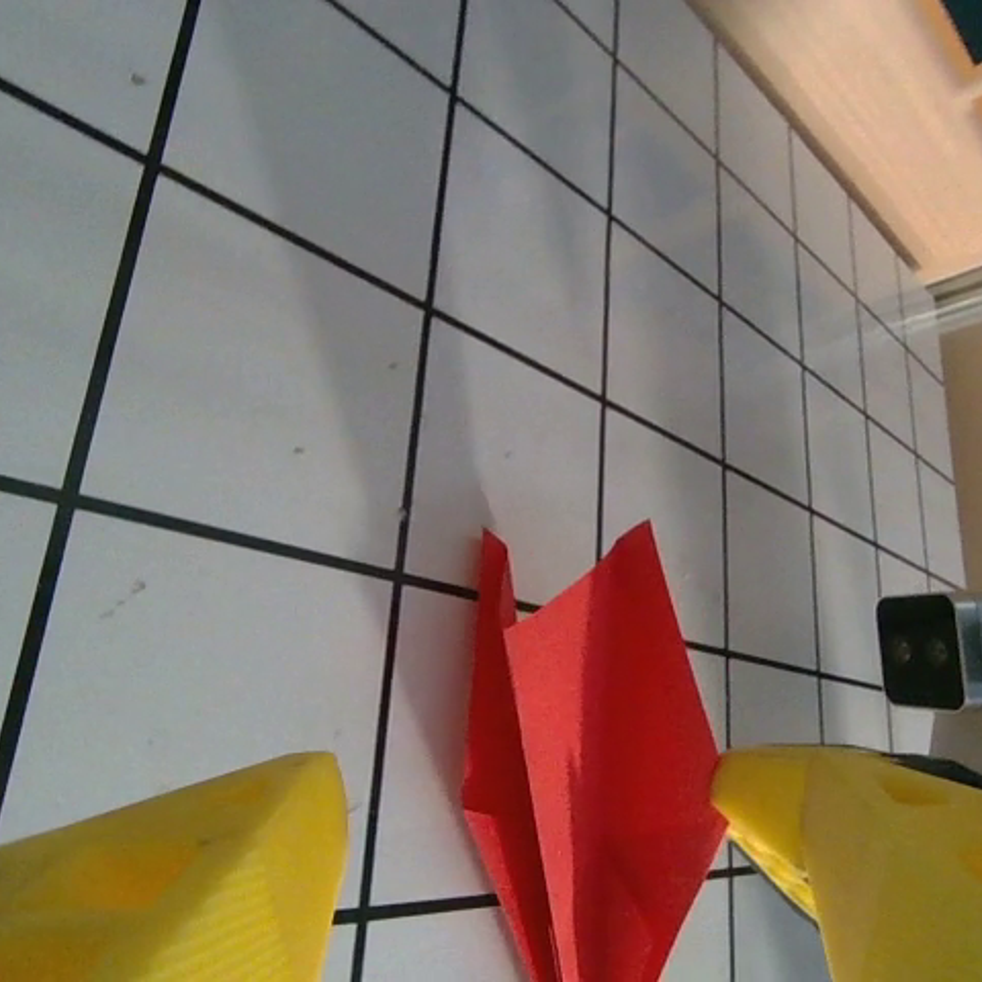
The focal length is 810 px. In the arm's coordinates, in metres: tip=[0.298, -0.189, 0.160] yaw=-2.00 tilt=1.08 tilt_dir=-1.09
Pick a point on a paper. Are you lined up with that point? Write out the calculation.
Paper: pixel (592, 755)
Where the gripper would land if lowered vertically: (84, 767)
Offset right in the picture: about 0.142 m
Offset up in the picture: about 0.002 m
Picture right, in the arm's axes = (cos(yaw), sin(yaw)) = (cos(-2.00), sin(-2.00)) = (-0.416, -0.909)
Picture up, in the arm's axes = (-sin(yaw), cos(yaw)) = (0.909, -0.416)
Move = offset right * picture right + offset up * picture up = 0.142 * (-0.416, -0.909) + 0.002 * (0.909, -0.416) = (-0.057, -0.130) m
Target = tip + move = (0.298, -0.189) + (-0.057, -0.130) = (0.241, -0.319) m
Length of the move = sqrt((-0.057)^2 + (-0.130)^2) = 0.142 m
Lined up (within 0.02 m)? 0.142 >= 0.02, so no
